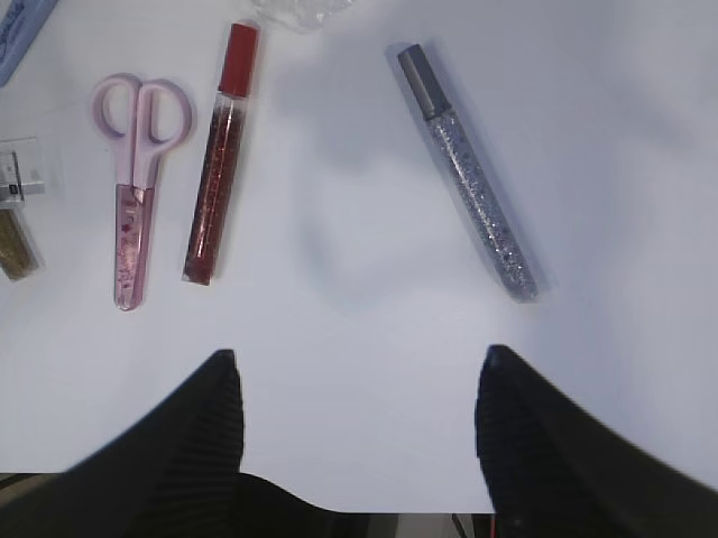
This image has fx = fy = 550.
Query: How much do the fingers need to go left or right to get in line with the silver glue pen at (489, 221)? Answer in a sentence.
Result: The sideways correction needed to align the end effector with the silver glue pen is 2.5 inches to the right.
Query: How much do the fingers need to go left or right to get in line with the pink scissors? Answer in a sentence.
Result: The sideways correction needed to align the end effector with the pink scissors is 4.2 inches to the left.
Query: What is the remaining forward travel for the fingers to reach the pink scissors? Answer in a sentence.
Result: The approach depth from the fingertips to the pink scissors is about 7.1 inches.
Query: Checking: how far is the silver glue pen from my camera right now? Answer in a sentence.
Result: The distance between the camera and the silver glue pen comes out to 10.0 inches.
